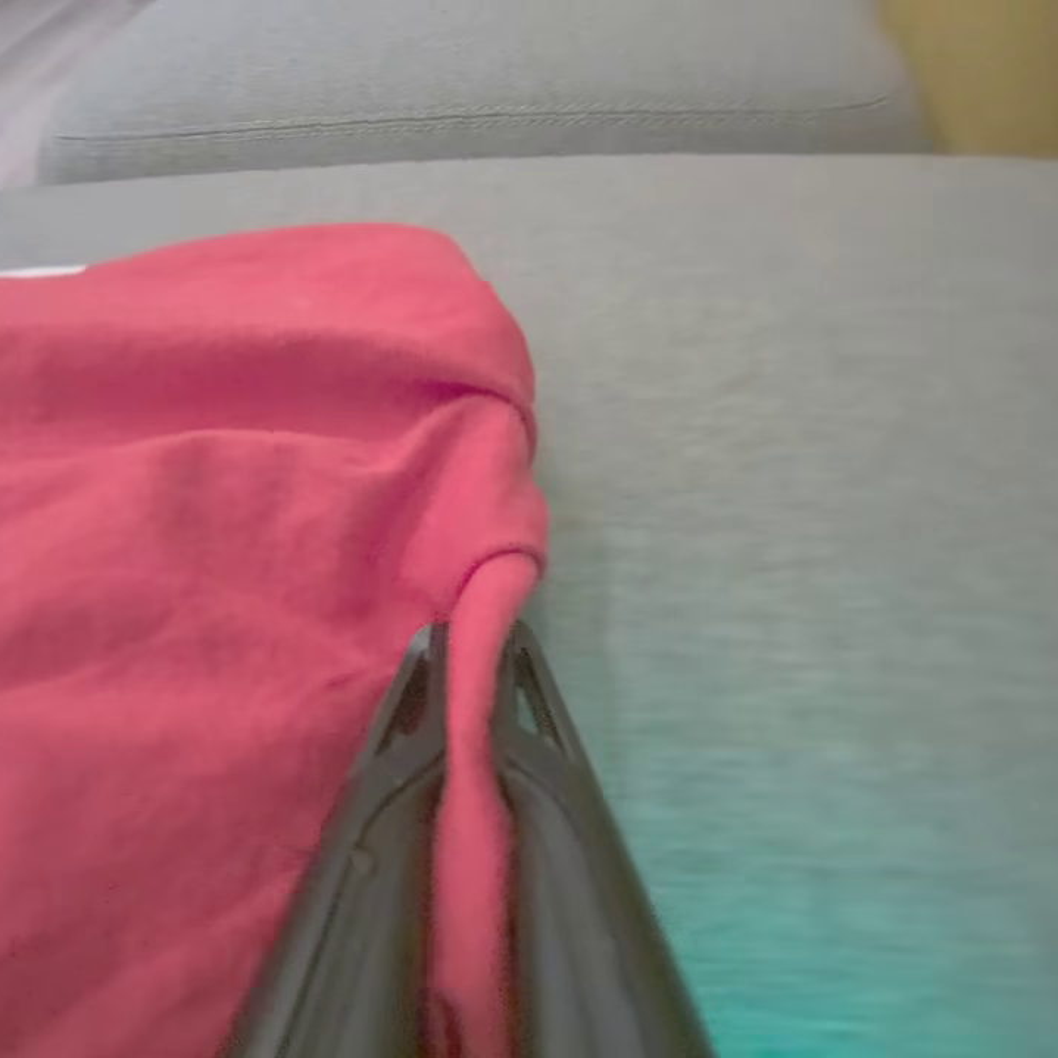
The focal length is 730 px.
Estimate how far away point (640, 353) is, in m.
0.18
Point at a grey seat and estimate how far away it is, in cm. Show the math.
Position in the image: (236, 84)
Endpoints: (68, 92), (900, 61)
Apparent span = sqrt((900 - 68)^2 + (92 - 61)^2) = 833 px
Real span ≈ 52.4 cm
Depth = focal length * real span / apparent span = 730 * 52.4 / 833 = 45.9 cm
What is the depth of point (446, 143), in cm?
40.4
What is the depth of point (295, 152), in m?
0.42
